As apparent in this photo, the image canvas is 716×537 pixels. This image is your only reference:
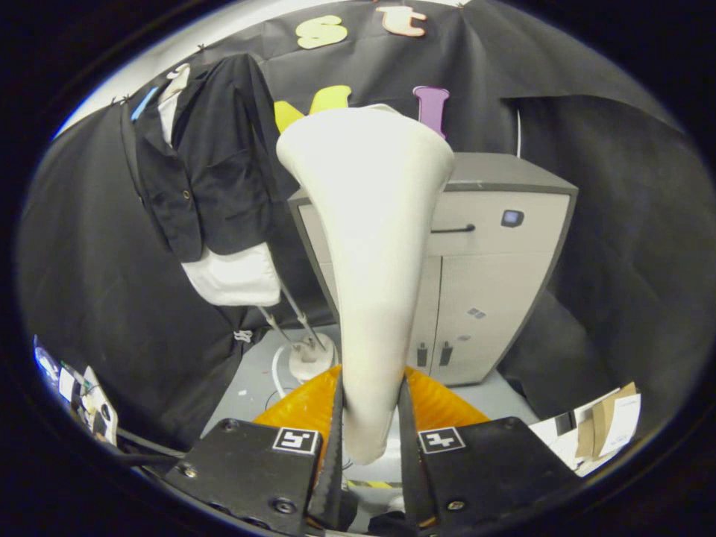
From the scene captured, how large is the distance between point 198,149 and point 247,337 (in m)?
1.238

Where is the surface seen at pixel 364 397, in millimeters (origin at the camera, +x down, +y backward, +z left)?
(73, -102, -2)

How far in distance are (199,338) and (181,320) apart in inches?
6.02

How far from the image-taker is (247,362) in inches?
45.09

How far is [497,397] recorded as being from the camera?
581 millimetres

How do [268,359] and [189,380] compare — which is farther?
[268,359]

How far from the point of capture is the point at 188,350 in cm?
78.2

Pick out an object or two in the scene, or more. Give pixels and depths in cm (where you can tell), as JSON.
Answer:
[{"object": "white shirt", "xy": [235, 276]}, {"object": "garment steamer", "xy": [368, 246]}, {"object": "grey floor", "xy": [249, 388], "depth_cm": 97.1}]

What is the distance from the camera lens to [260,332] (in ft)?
4.391

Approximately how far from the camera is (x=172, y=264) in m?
0.704

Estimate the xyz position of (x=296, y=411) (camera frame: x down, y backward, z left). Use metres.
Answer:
(0.072, -0.086, 0.029)

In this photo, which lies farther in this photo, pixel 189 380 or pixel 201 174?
pixel 189 380

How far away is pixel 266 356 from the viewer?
1.195 metres

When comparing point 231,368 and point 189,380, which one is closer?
point 189,380

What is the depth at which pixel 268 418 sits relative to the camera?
7.7cm

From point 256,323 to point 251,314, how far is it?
0.080m

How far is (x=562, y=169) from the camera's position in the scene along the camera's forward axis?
0.539 m

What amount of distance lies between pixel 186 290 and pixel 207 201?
676mm
